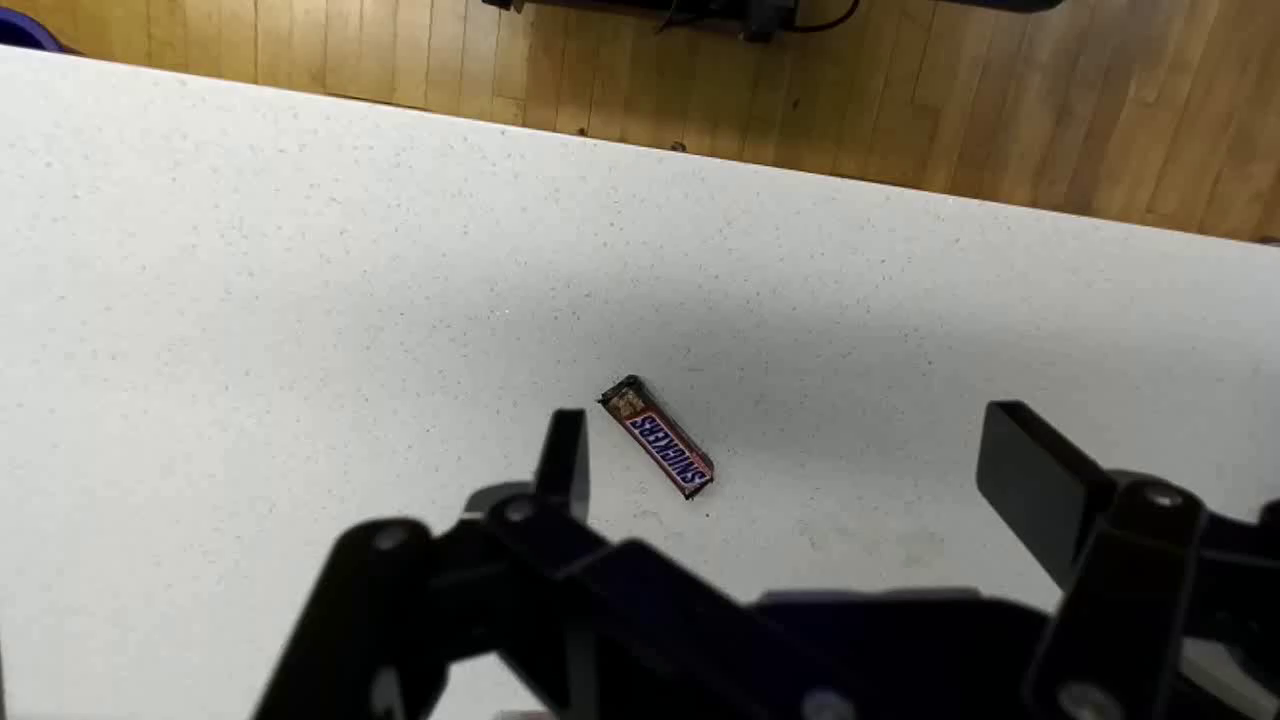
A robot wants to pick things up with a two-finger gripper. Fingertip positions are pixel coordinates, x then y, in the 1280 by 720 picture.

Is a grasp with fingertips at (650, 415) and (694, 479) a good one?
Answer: No

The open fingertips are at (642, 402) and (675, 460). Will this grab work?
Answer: No

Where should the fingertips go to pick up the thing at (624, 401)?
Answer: [[634, 451], [685, 412]]

